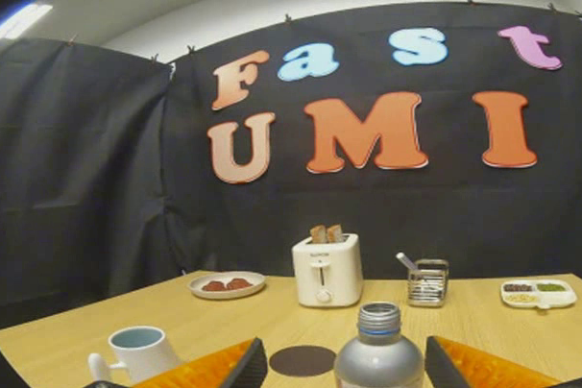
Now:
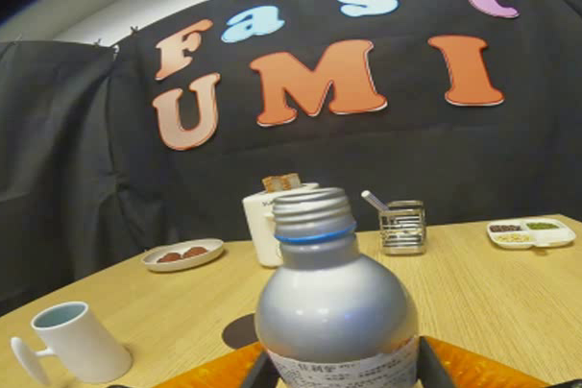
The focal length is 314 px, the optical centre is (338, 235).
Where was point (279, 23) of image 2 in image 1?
[334, 65]
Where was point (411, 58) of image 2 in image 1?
[455, 114]
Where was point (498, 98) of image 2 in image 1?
[532, 160]
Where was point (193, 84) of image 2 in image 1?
[249, 121]
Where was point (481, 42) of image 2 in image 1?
[523, 99]
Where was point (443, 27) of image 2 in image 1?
[488, 81]
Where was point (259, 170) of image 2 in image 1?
[303, 212]
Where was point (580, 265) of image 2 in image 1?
[573, 326]
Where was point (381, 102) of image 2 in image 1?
[423, 159]
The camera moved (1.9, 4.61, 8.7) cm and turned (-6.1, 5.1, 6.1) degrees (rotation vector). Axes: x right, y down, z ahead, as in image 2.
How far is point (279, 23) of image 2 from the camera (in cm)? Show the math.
Match in image 1: (334, 65)
Lens distortion: too large to triangulate
Depth ≈ 78.2 cm
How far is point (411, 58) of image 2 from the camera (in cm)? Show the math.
Match in image 1: (455, 114)
Lens distortion: too large to triangulate
Depth ≈ 75.6 cm
